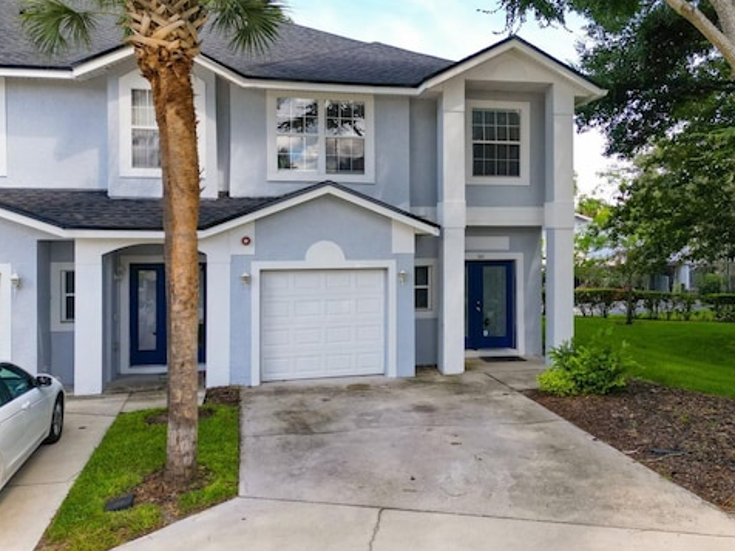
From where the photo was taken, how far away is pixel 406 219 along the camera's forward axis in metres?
12.3

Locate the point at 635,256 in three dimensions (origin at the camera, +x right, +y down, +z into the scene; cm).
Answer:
(922, -64, 1990)

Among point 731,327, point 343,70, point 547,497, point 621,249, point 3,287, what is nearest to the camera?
point 547,497

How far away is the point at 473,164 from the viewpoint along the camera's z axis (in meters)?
13.7

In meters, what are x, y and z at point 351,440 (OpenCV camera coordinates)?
(-0.21, 2.32, 8.64)

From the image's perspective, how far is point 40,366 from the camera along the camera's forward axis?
39.1 ft

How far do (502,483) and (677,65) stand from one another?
12.6m

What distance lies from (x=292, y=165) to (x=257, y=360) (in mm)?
4314

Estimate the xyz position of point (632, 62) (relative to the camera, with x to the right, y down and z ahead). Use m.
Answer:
(6.74, -5.43, 14.44)

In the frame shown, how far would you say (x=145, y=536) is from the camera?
595 cm

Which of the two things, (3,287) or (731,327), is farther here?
(731,327)

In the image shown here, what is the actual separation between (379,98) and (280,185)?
9.75ft

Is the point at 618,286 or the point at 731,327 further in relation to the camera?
the point at 618,286

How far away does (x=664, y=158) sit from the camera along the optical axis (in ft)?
50.8

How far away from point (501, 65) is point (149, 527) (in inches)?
424

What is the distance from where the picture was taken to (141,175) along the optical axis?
1271 centimetres

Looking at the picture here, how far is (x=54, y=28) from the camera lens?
29.0 feet

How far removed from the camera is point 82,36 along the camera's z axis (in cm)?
903

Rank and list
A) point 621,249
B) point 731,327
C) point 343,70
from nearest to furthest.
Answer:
1. point 343,70
2. point 731,327
3. point 621,249

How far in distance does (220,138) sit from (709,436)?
35.7 feet

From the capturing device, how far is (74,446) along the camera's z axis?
28.5 feet

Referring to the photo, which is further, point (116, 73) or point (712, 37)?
point (116, 73)

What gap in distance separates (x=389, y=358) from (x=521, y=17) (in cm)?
795
